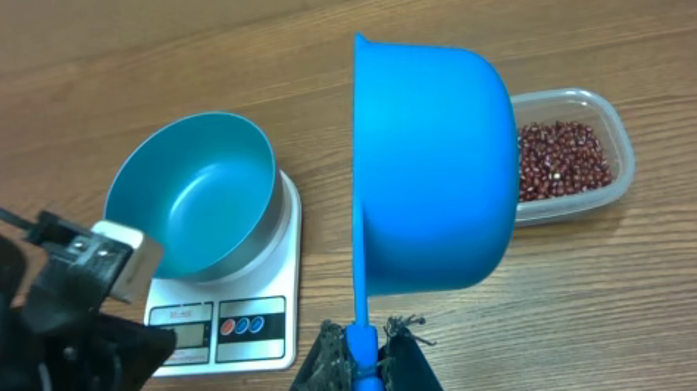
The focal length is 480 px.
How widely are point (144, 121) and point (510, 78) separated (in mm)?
470

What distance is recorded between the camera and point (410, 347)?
8.0 centimetres

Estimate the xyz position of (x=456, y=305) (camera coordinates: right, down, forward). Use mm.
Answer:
(98, 98, 427)

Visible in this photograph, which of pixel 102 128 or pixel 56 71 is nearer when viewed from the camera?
pixel 102 128

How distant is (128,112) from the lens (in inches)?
26.11

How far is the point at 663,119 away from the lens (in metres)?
0.45

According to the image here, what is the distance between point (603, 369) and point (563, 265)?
0.09 metres

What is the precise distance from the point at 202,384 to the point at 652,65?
0.56 m

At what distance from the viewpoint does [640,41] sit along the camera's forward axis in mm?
505

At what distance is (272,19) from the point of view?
0.68 metres

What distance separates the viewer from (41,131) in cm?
68.8

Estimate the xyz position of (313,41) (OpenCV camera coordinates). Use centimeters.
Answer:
(-4.5, -20.7, 63.7)

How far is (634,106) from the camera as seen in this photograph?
1.540ft

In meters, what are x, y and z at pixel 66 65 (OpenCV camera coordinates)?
(-0.432, -0.201, 0.752)

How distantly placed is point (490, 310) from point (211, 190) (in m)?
0.30

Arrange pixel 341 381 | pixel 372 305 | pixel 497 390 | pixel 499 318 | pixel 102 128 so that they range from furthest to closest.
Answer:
pixel 102 128, pixel 372 305, pixel 499 318, pixel 497 390, pixel 341 381

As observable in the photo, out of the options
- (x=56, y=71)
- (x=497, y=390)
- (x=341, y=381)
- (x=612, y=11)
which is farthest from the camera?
(x=56, y=71)

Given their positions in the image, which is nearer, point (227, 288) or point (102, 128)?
point (227, 288)

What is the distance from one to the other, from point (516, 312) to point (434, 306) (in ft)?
0.23

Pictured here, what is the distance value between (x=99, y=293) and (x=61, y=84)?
59.2cm

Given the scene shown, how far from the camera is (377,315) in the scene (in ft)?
1.45

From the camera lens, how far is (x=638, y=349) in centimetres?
37.1

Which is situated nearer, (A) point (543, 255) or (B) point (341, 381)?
(B) point (341, 381)
